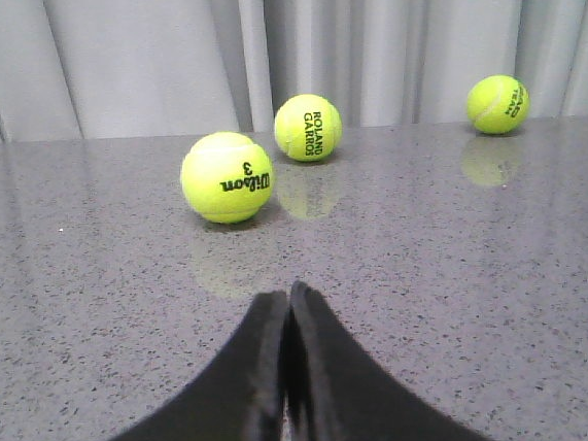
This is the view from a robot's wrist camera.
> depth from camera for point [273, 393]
79 mm
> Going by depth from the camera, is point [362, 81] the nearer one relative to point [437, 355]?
nope
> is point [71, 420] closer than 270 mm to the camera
yep
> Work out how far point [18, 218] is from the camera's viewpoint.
406 mm
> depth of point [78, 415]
212 mm
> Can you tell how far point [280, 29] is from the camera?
616 mm
